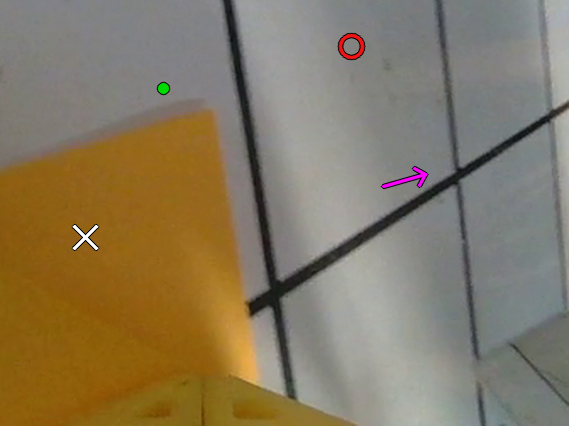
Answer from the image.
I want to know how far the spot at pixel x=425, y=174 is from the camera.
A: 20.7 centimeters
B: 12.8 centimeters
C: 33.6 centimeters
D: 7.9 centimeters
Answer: A
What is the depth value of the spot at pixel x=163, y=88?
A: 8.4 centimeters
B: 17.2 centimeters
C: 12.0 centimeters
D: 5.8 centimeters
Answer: C
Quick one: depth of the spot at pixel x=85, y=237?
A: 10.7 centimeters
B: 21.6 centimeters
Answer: A
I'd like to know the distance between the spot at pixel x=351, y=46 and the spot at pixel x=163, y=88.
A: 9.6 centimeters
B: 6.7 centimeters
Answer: B
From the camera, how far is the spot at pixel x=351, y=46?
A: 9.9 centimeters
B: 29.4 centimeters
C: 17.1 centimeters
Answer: C
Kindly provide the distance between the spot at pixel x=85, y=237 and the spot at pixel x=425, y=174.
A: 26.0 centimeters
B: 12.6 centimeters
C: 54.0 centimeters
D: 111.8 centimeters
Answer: B
